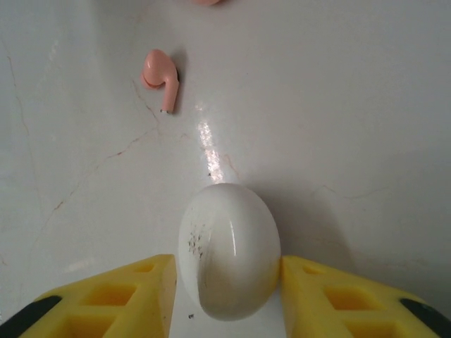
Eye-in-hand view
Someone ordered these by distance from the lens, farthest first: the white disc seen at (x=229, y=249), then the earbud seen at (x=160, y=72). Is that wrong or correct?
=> Wrong.
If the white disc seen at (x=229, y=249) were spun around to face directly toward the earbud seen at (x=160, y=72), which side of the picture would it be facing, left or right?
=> Left.
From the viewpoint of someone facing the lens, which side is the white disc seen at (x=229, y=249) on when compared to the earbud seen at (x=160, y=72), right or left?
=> Left.
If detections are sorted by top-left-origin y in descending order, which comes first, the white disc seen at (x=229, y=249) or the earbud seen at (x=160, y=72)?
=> The white disc.
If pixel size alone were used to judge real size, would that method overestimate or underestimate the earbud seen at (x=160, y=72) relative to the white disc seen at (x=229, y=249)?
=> Underestimate.
